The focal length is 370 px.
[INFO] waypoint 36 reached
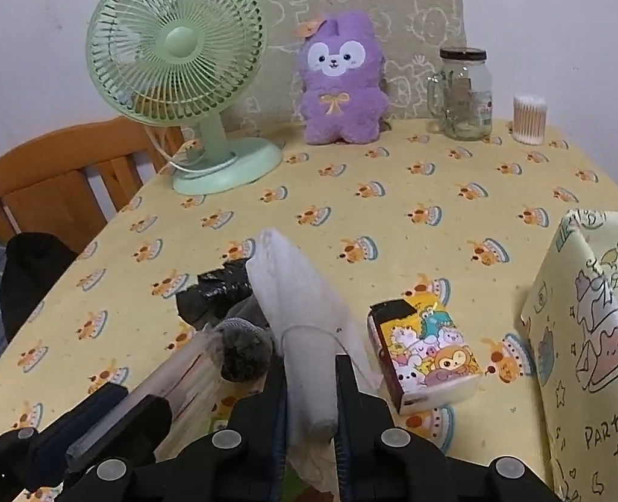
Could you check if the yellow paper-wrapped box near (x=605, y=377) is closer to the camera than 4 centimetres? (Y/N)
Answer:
N
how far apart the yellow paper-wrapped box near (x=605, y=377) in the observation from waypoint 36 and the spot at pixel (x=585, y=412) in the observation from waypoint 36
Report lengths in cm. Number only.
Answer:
2.3
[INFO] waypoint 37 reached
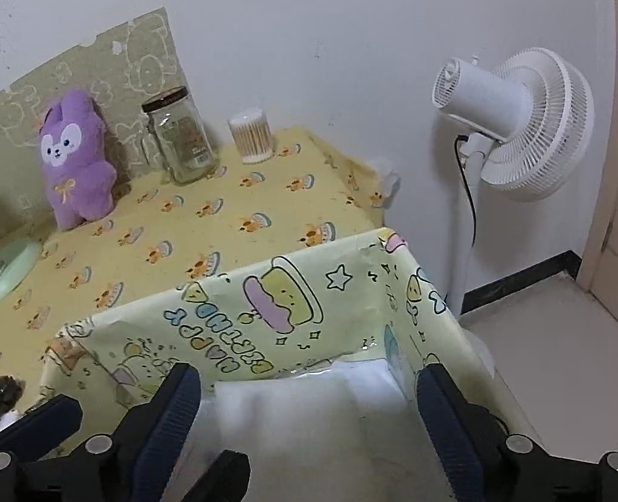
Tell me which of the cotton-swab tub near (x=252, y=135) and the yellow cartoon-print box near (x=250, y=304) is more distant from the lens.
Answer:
cotton-swab tub
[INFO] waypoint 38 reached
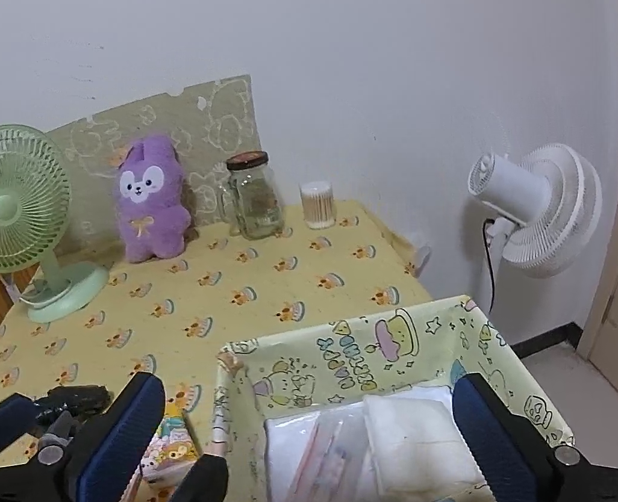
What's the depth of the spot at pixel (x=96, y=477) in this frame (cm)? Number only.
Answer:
6.3
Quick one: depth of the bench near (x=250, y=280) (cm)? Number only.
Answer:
52.3
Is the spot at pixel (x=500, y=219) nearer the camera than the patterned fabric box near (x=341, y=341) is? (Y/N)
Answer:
N
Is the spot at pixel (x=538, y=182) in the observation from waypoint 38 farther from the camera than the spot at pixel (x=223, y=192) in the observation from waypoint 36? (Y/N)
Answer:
Y
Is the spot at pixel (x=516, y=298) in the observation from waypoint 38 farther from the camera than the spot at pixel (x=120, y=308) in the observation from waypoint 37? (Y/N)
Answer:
Y
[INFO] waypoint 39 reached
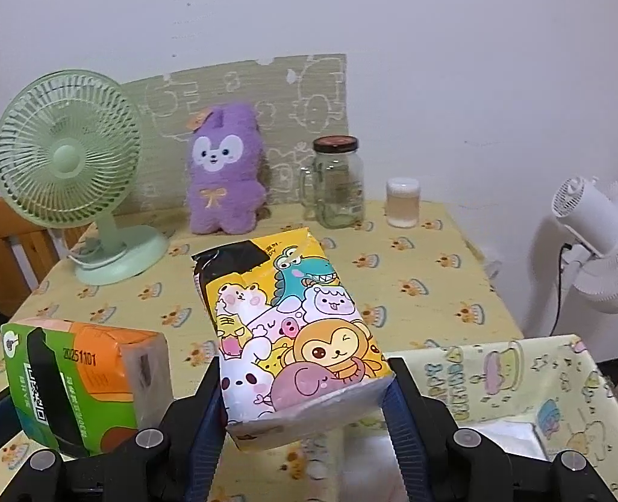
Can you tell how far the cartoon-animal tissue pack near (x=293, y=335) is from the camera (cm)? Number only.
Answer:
10.7
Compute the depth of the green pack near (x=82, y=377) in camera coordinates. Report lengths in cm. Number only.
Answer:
9.1
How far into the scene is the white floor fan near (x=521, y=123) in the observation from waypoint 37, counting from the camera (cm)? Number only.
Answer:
51.0
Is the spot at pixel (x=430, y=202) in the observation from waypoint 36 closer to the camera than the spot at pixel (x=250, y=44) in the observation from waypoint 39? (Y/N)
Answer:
Y
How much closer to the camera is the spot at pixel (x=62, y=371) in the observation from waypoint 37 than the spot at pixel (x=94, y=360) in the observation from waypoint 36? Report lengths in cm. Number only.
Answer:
11.2
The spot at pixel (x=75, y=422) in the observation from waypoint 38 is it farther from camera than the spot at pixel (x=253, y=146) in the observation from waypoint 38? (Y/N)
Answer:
N
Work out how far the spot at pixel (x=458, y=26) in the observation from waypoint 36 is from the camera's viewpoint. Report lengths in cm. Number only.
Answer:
51.1
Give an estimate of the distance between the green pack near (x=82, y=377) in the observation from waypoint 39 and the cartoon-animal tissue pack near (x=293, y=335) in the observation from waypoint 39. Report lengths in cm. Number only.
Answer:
6.6
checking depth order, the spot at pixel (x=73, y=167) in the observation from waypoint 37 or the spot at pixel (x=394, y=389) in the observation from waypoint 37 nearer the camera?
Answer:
spot at pixel (x=394, y=389) in the observation from waypoint 37
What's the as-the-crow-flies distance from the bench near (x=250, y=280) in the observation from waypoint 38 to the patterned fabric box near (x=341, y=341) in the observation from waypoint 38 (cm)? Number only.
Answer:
28.1
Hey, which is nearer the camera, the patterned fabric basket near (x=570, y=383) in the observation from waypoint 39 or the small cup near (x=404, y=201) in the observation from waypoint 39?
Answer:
patterned fabric basket
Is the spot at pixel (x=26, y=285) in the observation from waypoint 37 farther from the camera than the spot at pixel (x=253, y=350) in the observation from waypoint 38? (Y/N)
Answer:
Y
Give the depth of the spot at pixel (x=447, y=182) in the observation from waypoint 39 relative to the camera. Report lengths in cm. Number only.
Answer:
68.9
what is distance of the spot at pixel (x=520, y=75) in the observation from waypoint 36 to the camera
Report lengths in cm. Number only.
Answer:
53.5
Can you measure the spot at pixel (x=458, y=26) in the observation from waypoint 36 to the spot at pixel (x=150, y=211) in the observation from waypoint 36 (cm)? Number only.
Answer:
57.7
